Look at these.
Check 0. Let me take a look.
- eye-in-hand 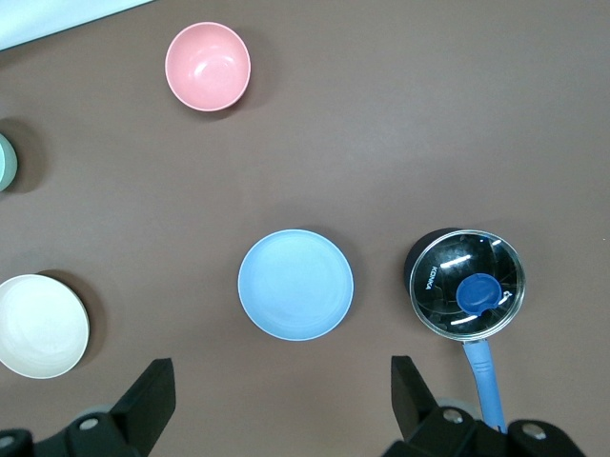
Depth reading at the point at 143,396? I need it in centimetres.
Approximately 12 cm
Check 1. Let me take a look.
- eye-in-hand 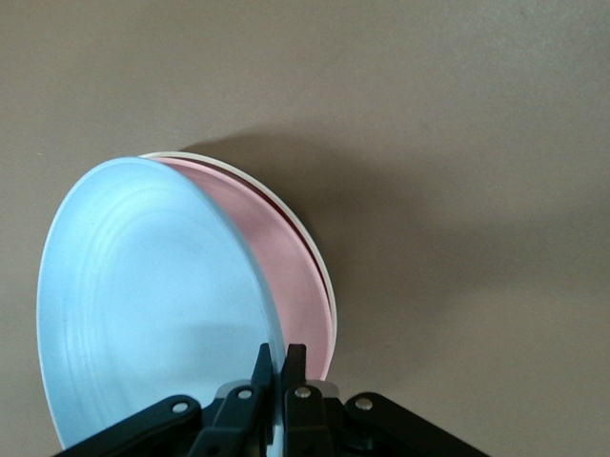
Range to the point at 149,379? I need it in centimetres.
Approximately 21 cm
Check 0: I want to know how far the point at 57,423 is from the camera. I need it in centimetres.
Approximately 71 cm
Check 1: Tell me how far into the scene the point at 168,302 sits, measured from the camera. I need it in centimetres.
Approximately 20 cm
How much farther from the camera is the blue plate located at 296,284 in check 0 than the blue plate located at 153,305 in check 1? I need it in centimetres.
43 cm
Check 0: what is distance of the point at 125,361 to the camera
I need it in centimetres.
Approximately 69 cm
